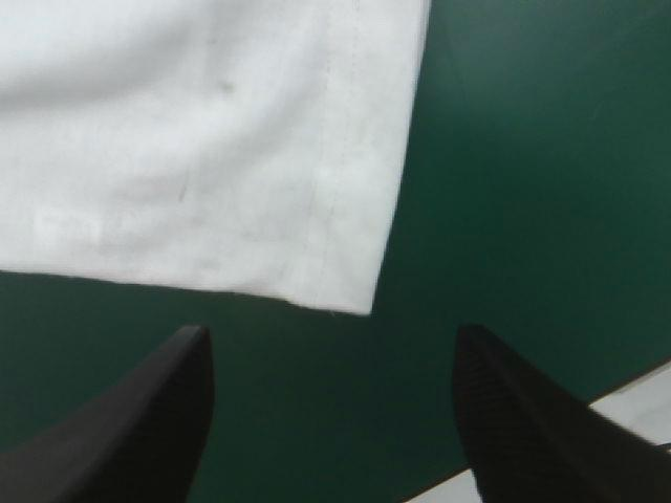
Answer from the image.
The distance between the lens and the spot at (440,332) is 16.7 cm.
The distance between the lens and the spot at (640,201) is 14.4 cm.
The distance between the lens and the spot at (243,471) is 20.2 cm.
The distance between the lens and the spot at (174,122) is 14.2 cm.
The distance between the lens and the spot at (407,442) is 18.9 cm.
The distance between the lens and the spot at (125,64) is 13.6 cm.
